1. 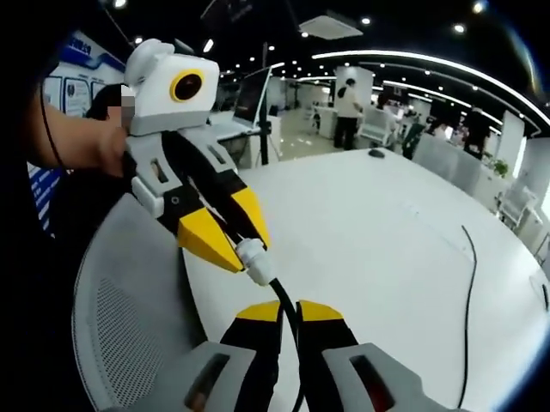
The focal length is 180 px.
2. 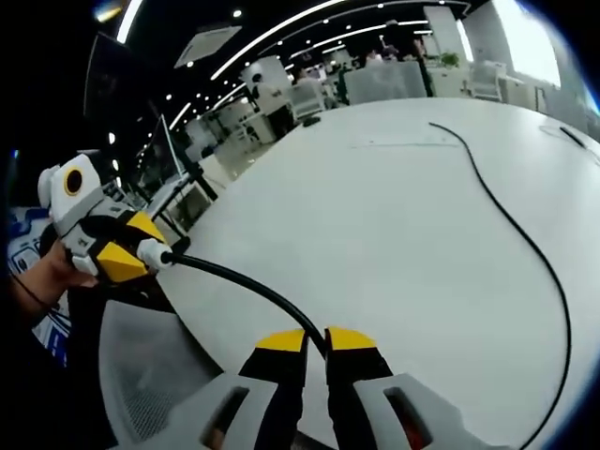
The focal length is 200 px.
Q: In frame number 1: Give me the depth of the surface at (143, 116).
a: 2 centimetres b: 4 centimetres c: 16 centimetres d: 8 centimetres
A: d
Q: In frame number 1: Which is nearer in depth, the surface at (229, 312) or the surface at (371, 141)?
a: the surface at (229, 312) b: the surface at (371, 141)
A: a
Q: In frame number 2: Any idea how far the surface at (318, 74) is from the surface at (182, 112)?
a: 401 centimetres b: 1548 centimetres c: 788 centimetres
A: a
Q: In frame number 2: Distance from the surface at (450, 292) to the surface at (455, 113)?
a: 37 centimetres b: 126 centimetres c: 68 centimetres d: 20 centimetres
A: c
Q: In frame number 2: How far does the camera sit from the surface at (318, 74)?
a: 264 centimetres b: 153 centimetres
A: a
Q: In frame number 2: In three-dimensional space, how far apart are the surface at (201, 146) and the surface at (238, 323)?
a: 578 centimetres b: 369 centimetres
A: a
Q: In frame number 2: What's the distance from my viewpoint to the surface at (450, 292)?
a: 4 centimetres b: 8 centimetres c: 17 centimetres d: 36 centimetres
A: c
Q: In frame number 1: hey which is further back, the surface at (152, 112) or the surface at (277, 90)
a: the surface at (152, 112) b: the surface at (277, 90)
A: b
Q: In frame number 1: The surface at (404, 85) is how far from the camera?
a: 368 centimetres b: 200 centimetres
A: a
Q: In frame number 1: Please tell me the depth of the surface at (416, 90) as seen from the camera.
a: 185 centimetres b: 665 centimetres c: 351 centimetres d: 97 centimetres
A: c
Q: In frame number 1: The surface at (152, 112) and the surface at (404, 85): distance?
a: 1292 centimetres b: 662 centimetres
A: b
